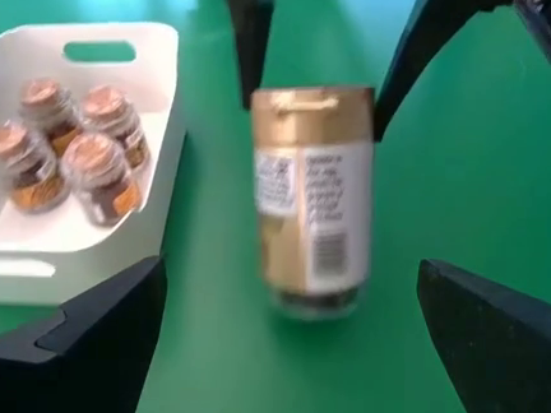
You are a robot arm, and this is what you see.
| depth order pixel (9, 300) vs pixel (367, 144) - farther | pixel (9, 300) |
| pixel (435, 270)/pixel (175, 365) closer to camera | pixel (435, 270) |
| distance from pixel (9, 300) to pixel (367, 144) (cm) | 23.3 |
| camera depth of pixel (309, 59) (cm) | 41.3 |
| Distance (pixel (274, 162), pixel (396, 73)) (cm) | 6.5 |
| pixel (396, 73) z-depth (cm) | 18.3 |
| estimated depth of pixel (274, 162) (cm) | 18.8 |
